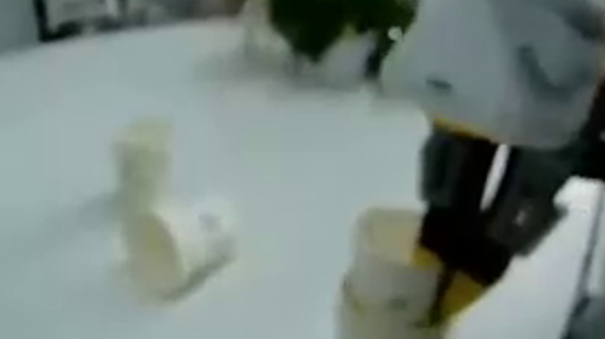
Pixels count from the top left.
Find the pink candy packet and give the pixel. I can't spot any pink candy packet.
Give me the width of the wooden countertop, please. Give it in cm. The camera can't see the wooden countertop from here.
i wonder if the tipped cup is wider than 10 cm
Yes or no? No.
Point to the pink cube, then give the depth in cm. This photo doesn't show any pink cube.
